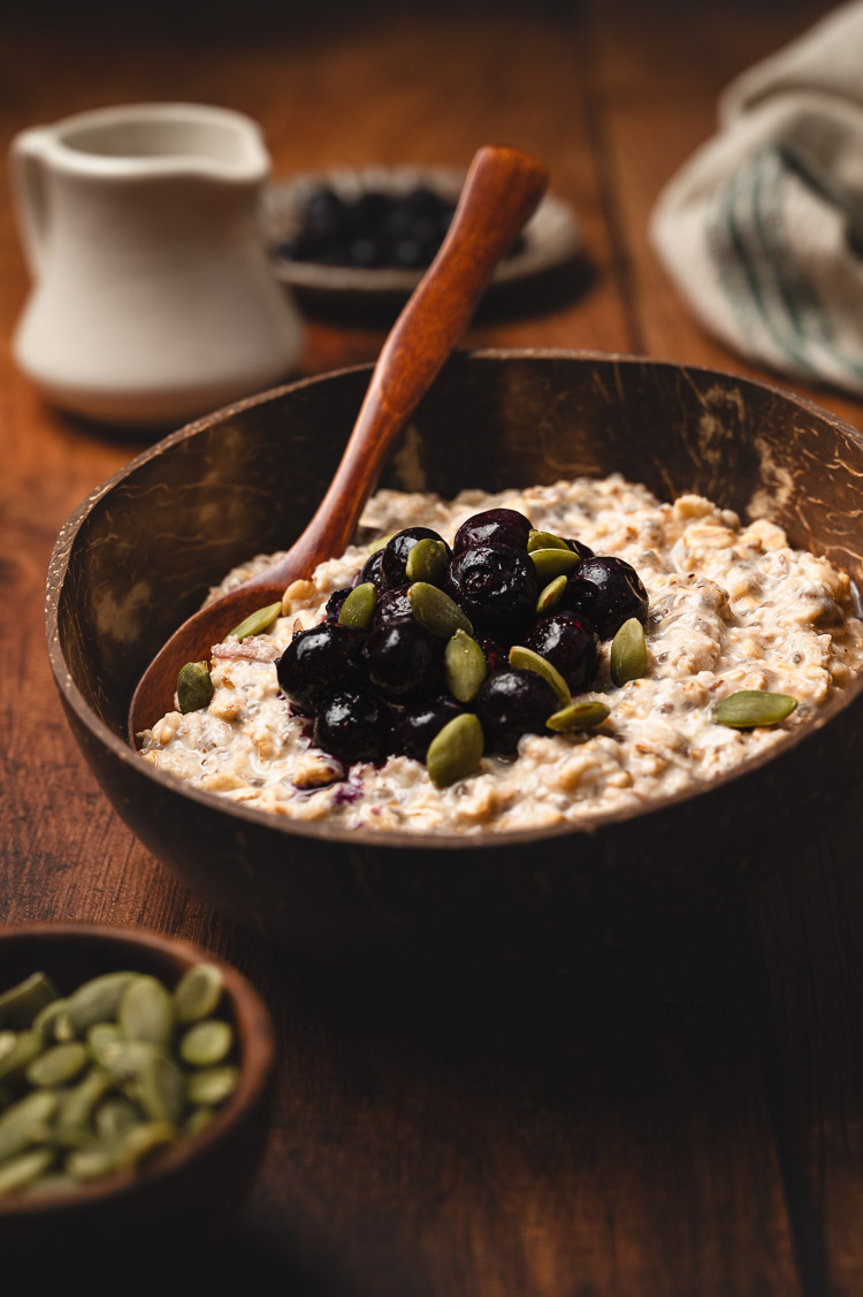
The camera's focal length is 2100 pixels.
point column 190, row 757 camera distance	33 centimeters.
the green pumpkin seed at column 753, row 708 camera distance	32 centimeters.
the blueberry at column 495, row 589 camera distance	33 centimeters.
